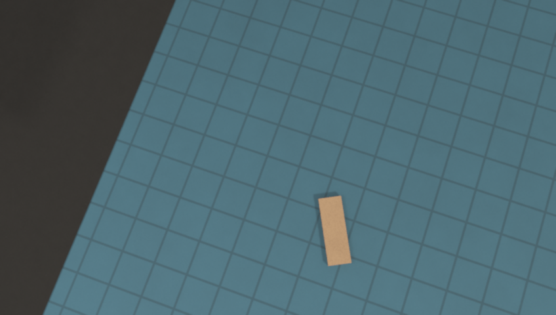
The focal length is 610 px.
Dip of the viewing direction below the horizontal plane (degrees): 76
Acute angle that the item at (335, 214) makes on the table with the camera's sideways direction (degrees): 83
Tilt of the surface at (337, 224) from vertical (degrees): 90
